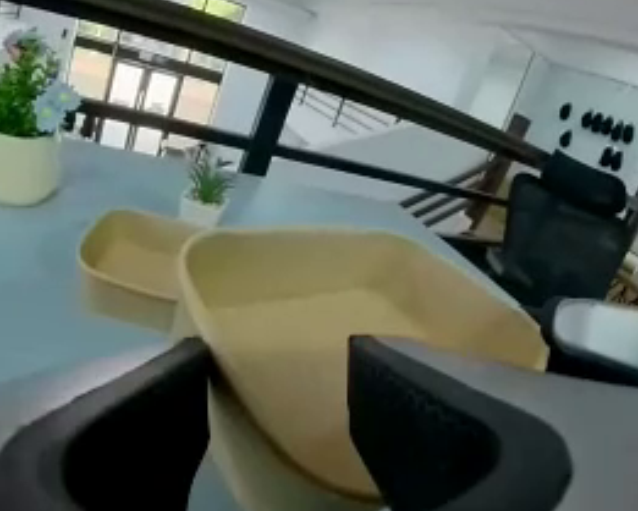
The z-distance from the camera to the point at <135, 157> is 0.55 m.
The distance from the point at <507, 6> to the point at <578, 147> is 2.13 m.
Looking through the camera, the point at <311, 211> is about 0.66 m away.
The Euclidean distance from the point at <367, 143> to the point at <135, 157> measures 2.35 m.
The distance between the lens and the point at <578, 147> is 4.28 m.
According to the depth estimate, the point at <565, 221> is 1.26 m from the camera.
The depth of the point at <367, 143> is 2.69 m.
